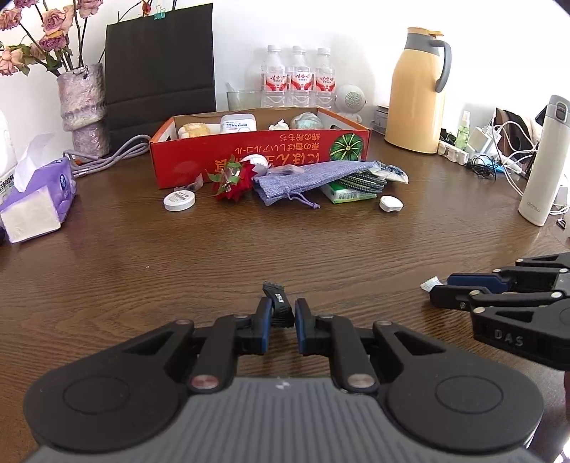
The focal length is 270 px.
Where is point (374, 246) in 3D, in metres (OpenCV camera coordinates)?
(0.088, 0.008, 0.253)

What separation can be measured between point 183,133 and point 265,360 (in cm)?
40.1

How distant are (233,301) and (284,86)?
1.814 ft

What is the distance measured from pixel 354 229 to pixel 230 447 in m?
0.26

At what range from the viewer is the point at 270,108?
1.725 ft

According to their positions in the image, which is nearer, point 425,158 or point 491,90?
point 425,158

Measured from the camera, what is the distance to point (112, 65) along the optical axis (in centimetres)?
39.0

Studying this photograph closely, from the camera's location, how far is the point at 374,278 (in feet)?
0.71

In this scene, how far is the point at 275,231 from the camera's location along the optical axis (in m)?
0.27

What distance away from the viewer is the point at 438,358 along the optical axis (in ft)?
0.20

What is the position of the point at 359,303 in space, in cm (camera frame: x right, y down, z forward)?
(5.7, 4.9, 19.5)

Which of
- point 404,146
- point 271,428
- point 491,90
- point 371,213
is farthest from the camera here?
point 491,90

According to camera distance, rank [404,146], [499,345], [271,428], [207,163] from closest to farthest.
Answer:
[271,428], [499,345], [207,163], [404,146]

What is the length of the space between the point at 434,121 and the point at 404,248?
437mm

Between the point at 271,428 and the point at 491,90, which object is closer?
the point at 271,428

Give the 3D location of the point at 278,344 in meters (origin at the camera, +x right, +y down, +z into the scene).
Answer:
(-0.004, 0.069, 0.166)

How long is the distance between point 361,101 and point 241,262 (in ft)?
1.90

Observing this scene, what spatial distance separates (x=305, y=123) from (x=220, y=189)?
28.7 centimetres

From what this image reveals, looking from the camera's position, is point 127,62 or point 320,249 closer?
point 320,249

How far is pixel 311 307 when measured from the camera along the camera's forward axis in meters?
0.19

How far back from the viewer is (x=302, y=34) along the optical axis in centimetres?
53.0

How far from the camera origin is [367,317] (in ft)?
0.60

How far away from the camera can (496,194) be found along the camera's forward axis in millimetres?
397
